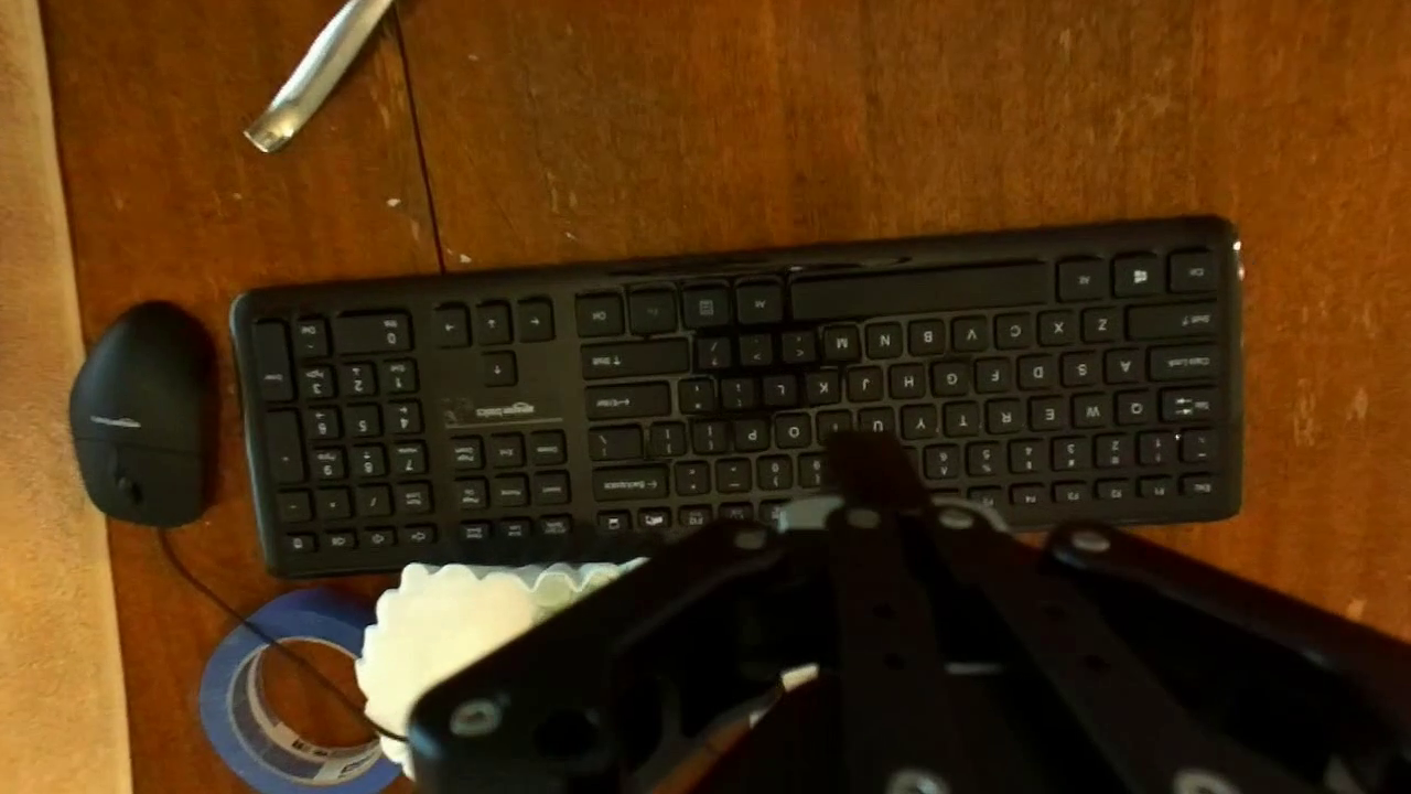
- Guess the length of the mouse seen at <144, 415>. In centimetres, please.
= 10.4
